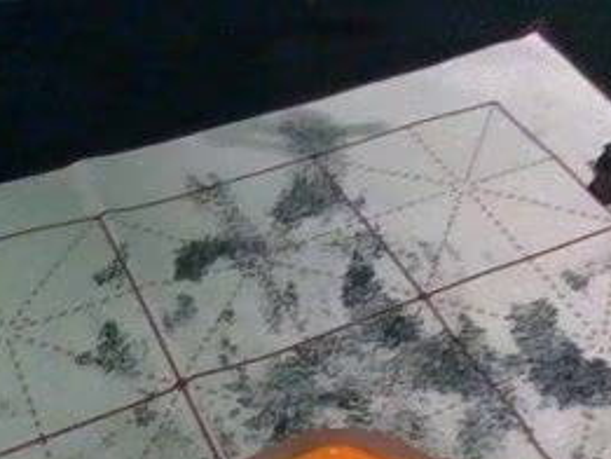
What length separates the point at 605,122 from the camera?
43.5 cm

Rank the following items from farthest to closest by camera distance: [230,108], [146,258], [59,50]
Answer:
[59,50], [230,108], [146,258]

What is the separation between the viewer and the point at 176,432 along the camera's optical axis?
0.312m

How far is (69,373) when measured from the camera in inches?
13.07

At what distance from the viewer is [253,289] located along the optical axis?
1.187 feet

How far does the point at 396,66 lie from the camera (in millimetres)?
476

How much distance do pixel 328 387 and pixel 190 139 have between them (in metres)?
0.158

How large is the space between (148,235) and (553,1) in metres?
0.276

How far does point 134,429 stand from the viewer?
0.314 m

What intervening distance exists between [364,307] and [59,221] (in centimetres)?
13.3

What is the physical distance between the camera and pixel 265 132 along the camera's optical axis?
1.432ft

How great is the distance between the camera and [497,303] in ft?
1.150

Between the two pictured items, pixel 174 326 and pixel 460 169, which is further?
pixel 460 169

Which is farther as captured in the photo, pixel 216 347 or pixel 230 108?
pixel 230 108

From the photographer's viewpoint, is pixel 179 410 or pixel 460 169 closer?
pixel 179 410

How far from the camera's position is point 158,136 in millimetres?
435

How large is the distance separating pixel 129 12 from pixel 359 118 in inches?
5.95

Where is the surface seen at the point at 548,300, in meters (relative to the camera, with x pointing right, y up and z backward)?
(0.095, -0.028, -0.351)

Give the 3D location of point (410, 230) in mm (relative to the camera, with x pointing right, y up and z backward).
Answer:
(44, -1, -384)

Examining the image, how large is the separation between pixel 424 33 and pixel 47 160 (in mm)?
205

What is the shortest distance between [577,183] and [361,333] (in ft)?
0.427

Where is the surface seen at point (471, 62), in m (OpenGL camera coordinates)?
(0.085, 0.085, -0.476)

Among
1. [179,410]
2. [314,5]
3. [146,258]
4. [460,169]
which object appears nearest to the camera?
[179,410]
